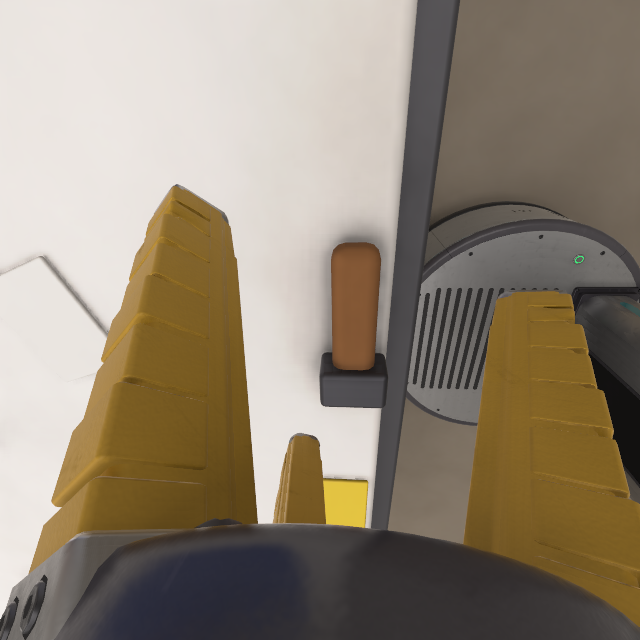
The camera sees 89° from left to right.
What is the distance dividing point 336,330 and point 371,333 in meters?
0.021

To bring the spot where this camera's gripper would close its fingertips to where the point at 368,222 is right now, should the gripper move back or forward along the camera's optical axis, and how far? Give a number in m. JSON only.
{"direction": "forward", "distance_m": 0.050}

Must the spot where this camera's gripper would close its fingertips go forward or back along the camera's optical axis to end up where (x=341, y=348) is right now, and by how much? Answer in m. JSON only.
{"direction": "forward", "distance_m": 0.069}

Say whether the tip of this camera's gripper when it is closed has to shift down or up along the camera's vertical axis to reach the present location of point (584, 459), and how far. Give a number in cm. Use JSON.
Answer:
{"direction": "down", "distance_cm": 1.9}

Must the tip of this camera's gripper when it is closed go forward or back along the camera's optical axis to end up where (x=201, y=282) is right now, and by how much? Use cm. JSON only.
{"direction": "back", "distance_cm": 6.0}

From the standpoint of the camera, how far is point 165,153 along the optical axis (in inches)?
6.89

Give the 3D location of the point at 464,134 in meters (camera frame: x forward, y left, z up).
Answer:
(0.772, -0.342, 0.439)

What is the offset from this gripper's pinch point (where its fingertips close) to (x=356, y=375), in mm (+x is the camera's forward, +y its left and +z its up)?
(73, -15, -28)

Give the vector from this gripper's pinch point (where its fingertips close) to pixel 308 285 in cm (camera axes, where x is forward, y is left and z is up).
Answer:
(7.3, 1.6, 2.9)

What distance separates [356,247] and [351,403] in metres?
0.104

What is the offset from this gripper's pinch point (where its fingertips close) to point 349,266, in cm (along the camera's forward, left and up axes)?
(4.1, -0.8, 3.6)

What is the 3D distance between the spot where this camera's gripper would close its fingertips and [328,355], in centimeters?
9.3

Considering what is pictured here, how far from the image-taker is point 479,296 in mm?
709

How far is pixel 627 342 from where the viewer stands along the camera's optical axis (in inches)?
22.39

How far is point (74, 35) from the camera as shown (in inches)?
5.99

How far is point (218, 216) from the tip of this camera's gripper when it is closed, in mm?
65

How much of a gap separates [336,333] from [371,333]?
0.070ft

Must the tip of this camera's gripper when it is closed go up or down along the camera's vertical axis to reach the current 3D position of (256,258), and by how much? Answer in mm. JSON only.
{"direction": "up", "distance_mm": 45}

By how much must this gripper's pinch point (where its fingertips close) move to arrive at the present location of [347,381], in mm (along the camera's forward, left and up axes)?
(74, -9, -32)

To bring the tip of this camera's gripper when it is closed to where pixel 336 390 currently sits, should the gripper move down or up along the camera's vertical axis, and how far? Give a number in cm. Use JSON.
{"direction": "down", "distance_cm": 3.9}
